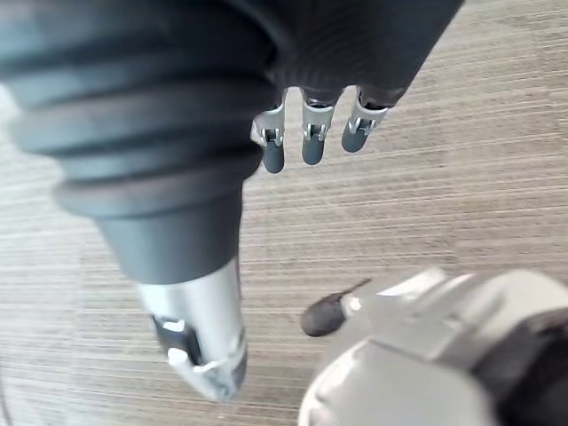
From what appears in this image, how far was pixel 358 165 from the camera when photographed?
687 mm

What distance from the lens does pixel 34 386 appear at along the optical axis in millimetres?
829

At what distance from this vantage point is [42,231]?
931mm

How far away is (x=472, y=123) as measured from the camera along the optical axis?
639 millimetres

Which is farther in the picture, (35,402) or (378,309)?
(35,402)

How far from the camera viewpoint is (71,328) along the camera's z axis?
82.8 centimetres

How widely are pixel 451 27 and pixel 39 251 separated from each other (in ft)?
4.68

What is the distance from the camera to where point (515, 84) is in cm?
63.0

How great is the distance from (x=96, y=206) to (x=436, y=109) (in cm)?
79.4

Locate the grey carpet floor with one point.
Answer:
[443, 222]

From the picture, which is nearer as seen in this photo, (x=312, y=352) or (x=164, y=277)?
(x=164, y=277)

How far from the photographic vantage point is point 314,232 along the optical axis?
68.5 cm

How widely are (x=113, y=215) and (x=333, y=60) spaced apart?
77 mm

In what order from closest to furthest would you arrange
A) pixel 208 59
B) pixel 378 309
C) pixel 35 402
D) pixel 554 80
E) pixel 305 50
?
1. pixel 208 59
2. pixel 305 50
3. pixel 378 309
4. pixel 554 80
5. pixel 35 402

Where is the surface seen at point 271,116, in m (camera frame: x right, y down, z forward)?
(-0.003, -0.058, 0.146)

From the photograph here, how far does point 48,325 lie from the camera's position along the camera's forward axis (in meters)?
0.85

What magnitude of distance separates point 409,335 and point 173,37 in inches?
5.89

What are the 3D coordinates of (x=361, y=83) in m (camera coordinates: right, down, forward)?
(0.033, -0.054, 0.104)
